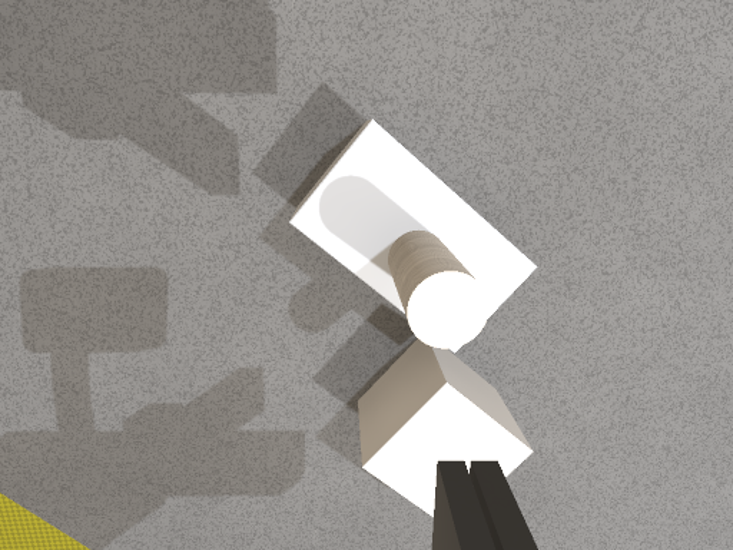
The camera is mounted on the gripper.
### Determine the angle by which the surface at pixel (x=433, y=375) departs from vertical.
around 0°

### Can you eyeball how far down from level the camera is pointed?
around 73°

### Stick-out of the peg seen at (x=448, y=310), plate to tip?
around 2 in

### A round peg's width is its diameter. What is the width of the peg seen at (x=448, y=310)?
around 1 in

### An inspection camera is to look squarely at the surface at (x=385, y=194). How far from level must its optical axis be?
around 90°

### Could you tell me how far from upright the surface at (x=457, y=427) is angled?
around 90°

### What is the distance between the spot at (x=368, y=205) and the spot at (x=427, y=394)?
around 3 in

